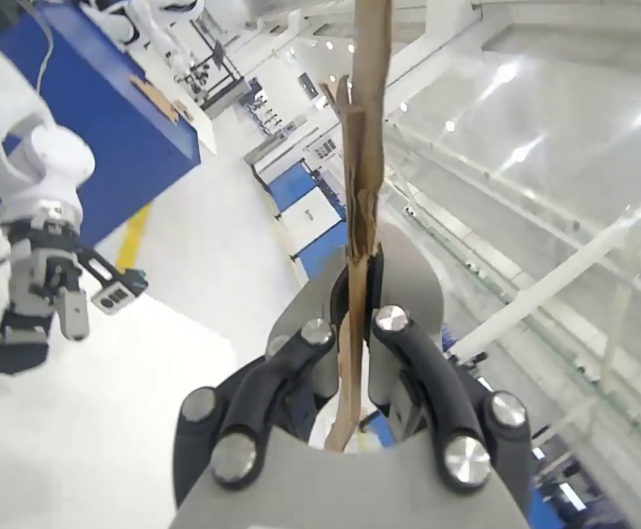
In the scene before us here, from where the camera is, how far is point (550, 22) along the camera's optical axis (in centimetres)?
306.6

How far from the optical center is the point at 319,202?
5.01 meters

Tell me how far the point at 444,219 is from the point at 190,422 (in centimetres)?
647.2

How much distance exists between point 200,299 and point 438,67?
419.0 centimetres

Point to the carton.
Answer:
(372, 76)

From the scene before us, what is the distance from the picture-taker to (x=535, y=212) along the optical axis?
4111 mm

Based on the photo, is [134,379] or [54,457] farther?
[134,379]

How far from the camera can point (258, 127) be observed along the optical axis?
587.3 centimetres

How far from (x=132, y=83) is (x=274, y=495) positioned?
1477mm

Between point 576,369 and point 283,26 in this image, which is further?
point 283,26

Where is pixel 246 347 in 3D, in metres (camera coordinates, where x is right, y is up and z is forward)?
(-0.521, -0.619, 2.466)

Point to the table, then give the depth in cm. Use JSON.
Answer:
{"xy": [34, 473], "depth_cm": 36.7}

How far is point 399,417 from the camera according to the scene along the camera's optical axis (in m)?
0.09

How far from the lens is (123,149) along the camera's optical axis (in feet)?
3.51

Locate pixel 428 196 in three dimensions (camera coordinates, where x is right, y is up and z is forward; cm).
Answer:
(231.4, 142.4, 623.1)

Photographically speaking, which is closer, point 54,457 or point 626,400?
point 54,457

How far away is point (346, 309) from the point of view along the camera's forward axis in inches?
4.23

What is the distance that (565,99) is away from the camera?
10.629ft

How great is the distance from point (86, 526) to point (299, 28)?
23.968ft
